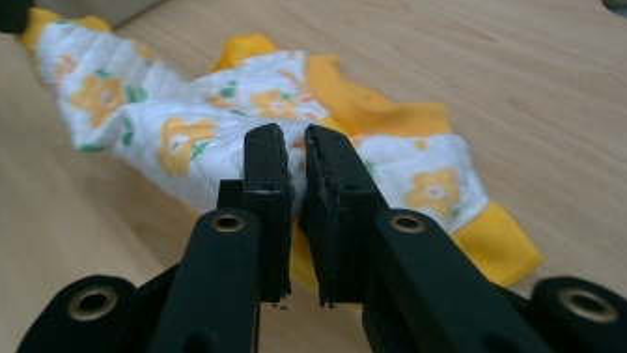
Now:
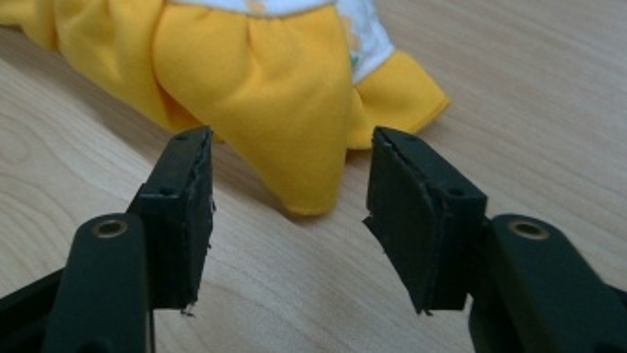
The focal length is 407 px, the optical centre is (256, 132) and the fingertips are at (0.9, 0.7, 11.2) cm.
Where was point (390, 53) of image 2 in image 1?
[485, 204]
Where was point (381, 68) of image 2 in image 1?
[477, 219]
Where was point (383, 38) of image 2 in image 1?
[478, 189]
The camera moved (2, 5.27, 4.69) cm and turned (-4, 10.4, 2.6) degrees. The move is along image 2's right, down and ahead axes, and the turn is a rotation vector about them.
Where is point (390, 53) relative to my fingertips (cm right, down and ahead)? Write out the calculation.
Same point in image 1: (485, 204)
Lens distortion: small
Corrected for the turn = (485, 204) rotated by (4, -10.4, -2.6) degrees = (396, 163)
Parallax in y = 163 − 53 = 110 px
Pixels from centre = 163 − 132 = 31 px
Depth = (focal length × move down − pixels from centre × move ahead) ÷ parallax = (407 × 5.27 − 31 × 4.69) ÷ 110 = (2144.89 − 145.39) ÷ 110 = 1999.5 ÷ 110 = 18.2 cm
Right of the camera = (x − centre x) × depth ÷ focal length = (390 − 256) × 18.2 ÷ 407 = 6.0 cm
Down from the camera = (y − centre y) × depth ÷ focal length = (53 − 132) × 18.2 ÷ 407 = -3.5 cm
From the fingertips = (right, down, depth) − fingertips = (6.0, -3.5, 18.2) − (0.9, 0.7, 11.2) = (5.1, -4.2, 7.0) cm
Between the fingers? no
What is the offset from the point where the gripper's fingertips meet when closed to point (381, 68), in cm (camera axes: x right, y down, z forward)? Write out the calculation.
Same point in image 1: (477, 219)
Lens distortion: small
Corrected for the turn = (477, 219) rotated by (4, -10.4, -2.6) degrees = (390, 177)
Parallax in y = 177 − 68 = 109 px
Pixels from centre = 177 − 132 = 45 px
Depth = (focal length × move down − pixels from centre × move ahead) ÷ parallax = (407 × 5.27 − 45 × 4.69) ÷ 109 = (2144.89 − 211.05) ÷ 109 = 1933.84 ÷ 109 = 17.7 cm
Right of the camera = (x − centre x) × depth ÷ focal length = (381 − 256) × 17.7 ÷ 407 = 5.4 cm
Down from the camera = (y − centre y) × depth ÷ focal length = (68 − 132) × 17.7 ÷ 407 = -2.8 cm
From the fingertips = (right, down, depth) − fingertips = (5.4, -2.8, 17.7) − (0.9, 0.7, 11.2) = (4.5, -3.5, 6.5) cm
Between the fingers? no
